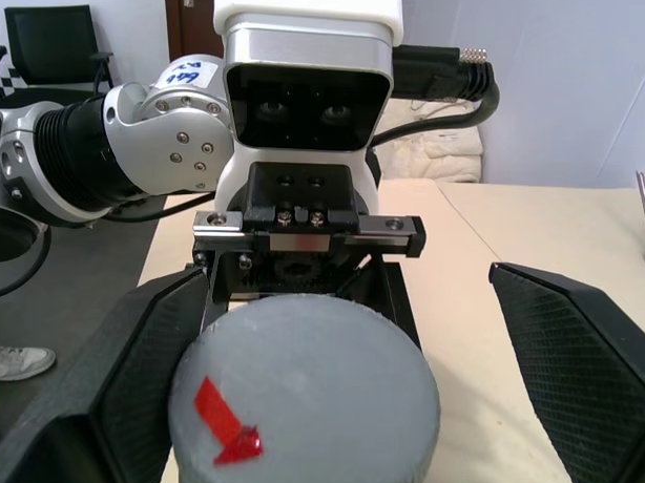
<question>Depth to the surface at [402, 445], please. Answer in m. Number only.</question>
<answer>0.067</answer>
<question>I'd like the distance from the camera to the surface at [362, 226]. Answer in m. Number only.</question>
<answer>0.135</answer>
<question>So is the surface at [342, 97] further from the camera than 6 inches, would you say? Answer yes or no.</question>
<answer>No.</answer>
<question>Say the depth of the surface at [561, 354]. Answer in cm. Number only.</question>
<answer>7.4</answer>
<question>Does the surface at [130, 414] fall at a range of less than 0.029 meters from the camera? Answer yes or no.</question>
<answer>No.</answer>
